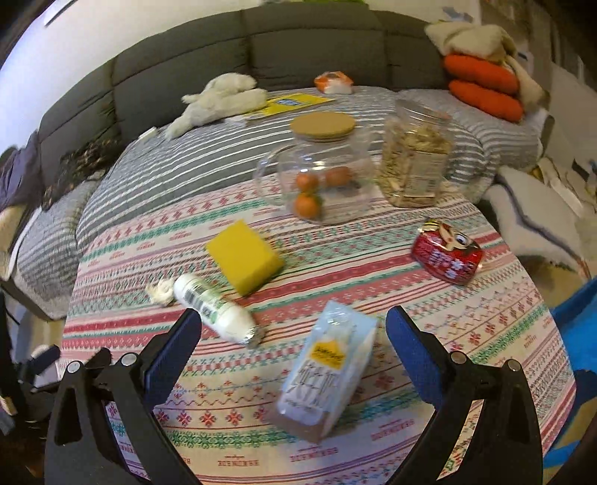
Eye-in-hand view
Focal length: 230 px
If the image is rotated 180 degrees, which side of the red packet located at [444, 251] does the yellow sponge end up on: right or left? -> right
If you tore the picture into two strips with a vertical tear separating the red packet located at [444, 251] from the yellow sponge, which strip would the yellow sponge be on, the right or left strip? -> left
